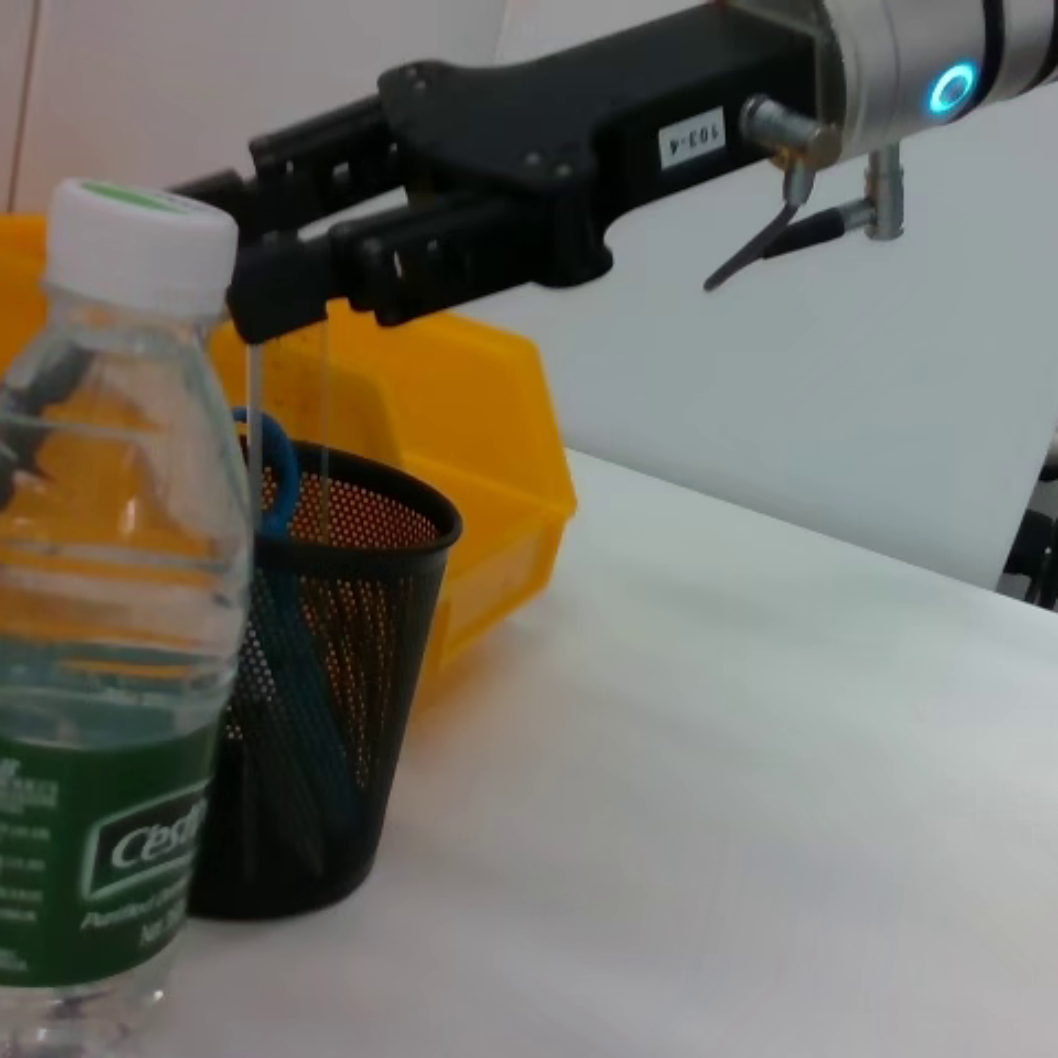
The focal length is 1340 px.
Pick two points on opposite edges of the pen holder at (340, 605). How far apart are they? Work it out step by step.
Actual span ≈ 12.5 cm
Edge pixels: (258, 917), (377, 465)
Span in pixels = √((377 - 258)² + (917 - 465)²) = 467 px
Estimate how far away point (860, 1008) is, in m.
0.376
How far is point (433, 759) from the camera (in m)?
0.445
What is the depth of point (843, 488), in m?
0.852
